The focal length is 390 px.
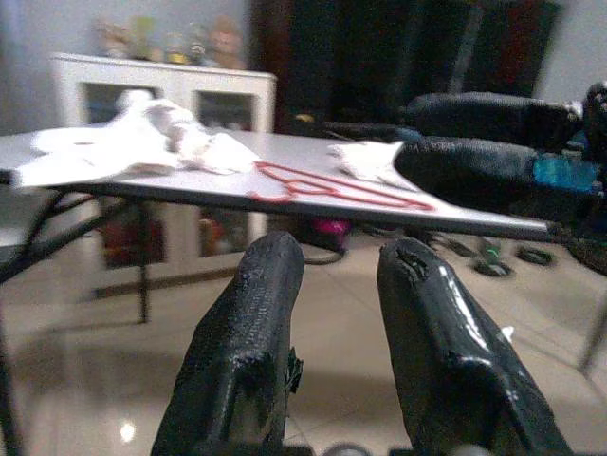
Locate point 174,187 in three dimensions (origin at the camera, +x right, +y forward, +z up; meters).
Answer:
(-0.195, 0.565, 0.059)

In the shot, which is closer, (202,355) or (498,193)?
(202,355)

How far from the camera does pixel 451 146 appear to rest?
0.147 m

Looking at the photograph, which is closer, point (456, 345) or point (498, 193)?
point (456, 345)

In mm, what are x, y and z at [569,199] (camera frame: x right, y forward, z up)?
(98, 144, 11)

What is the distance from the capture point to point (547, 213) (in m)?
0.149

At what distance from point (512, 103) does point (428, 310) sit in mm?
160

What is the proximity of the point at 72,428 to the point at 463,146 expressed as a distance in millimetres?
1219

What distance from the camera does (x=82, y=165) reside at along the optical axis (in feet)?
1.877

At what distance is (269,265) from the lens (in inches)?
3.12

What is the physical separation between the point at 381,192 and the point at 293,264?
57.5cm

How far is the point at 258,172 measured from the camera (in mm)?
709

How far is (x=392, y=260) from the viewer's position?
0.285ft

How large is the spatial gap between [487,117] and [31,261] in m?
0.919

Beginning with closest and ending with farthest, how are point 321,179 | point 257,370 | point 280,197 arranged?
1. point 257,370
2. point 280,197
3. point 321,179

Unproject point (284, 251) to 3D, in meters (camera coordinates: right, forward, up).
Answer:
(-0.005, 0.088, -0.005)

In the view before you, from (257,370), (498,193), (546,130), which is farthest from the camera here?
(546,130)

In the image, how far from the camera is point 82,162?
577 millimetres

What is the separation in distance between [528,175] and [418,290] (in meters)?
0.096

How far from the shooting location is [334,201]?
565mm

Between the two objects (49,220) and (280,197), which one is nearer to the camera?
(280,197)

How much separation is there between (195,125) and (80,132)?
22.7 cm

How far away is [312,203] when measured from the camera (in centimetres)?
55.3
